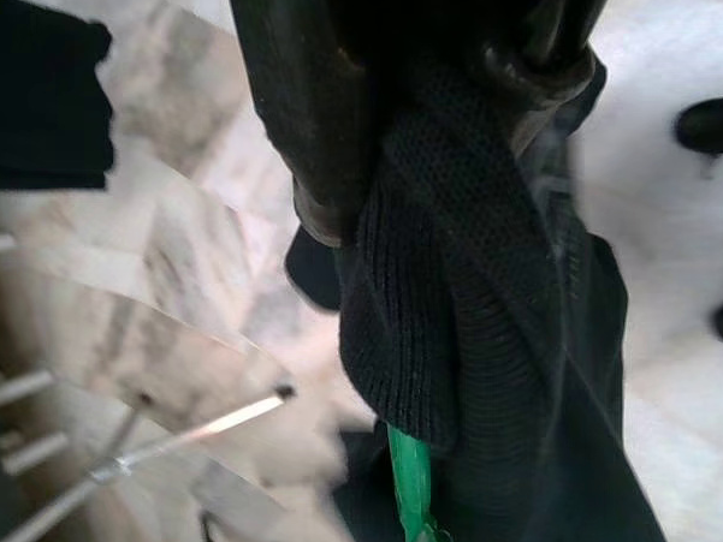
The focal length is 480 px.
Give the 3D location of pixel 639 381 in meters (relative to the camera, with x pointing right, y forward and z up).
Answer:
(0.417, 0.717, -0.166)

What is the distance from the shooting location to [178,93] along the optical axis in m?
0.978

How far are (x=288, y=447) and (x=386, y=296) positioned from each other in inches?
41.18

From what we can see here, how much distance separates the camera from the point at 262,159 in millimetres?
929

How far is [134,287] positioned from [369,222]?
121.0 centimetres

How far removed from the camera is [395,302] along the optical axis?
0.212 ft

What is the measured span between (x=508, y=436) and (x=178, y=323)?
112.8cm

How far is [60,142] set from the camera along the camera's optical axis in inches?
32.72

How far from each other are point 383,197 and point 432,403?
1.20 inches

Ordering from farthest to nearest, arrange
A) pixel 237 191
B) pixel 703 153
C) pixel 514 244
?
pixel 237 191, pixel 703 153, pixel 514 244

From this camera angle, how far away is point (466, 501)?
0.086 m

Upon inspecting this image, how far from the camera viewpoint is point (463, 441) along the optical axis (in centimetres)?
7.4

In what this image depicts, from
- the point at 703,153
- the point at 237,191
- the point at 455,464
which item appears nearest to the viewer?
the point at 455,464

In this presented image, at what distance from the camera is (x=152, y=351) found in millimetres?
1156

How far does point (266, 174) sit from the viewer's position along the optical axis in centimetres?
93.3

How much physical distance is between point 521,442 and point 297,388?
95.8 centimetres

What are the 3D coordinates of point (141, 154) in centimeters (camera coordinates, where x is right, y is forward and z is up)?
(-48.9, 105.1, 25.9)

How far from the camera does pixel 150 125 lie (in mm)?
1024

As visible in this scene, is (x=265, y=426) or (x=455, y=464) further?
(x=265, y=426)

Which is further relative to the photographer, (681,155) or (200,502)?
(200,502)

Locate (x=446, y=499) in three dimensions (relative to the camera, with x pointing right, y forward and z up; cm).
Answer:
(1.6, 8.9, -4.3)

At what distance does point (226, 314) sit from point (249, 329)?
6.5 centimetres

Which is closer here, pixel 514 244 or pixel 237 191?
pixel 514 244
